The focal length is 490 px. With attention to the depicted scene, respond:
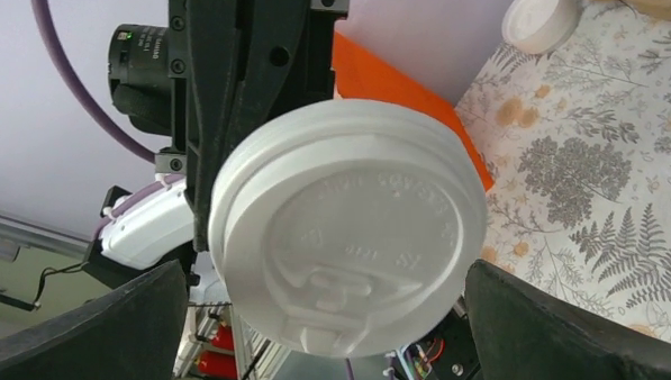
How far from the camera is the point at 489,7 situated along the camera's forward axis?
2.569 feet

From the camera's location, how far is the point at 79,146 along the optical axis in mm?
734

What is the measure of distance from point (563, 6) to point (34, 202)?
822 millimetres

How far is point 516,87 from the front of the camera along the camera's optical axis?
2.327 ft

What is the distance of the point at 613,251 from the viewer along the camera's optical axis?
0.496 metres

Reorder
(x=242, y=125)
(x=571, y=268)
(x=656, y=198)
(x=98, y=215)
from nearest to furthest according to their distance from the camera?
(x=242, y=125) < (x=656, y=198) < (x=571, y=268) < (x=98, y=215)

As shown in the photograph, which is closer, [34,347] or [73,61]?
[34,347]

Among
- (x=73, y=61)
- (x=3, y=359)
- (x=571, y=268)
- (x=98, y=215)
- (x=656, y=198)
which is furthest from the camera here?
(x=98, y=215)

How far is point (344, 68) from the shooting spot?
633 mm

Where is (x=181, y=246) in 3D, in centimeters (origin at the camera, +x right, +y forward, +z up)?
(-16.6, 51.9, -6.1)

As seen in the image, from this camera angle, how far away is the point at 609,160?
21.20 inches

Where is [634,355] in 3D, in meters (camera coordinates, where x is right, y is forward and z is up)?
(0.045, 0.073, -0.025)

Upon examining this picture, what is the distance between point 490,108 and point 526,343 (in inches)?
26.91

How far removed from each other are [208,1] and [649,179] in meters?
0.479

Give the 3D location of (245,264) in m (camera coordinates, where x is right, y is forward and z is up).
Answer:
(-0.025, 0.134, -0.021)

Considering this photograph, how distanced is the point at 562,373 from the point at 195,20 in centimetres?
17.3

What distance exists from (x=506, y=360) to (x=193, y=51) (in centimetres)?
15.3

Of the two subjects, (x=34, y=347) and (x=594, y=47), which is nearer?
(x=34, y=347)

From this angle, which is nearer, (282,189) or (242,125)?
(282,189)

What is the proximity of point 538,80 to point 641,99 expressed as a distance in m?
0.159

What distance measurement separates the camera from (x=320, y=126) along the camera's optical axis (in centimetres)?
12.2

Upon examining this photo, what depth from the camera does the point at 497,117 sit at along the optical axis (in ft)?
2.358

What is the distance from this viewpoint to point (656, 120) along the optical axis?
50.9 centimetres
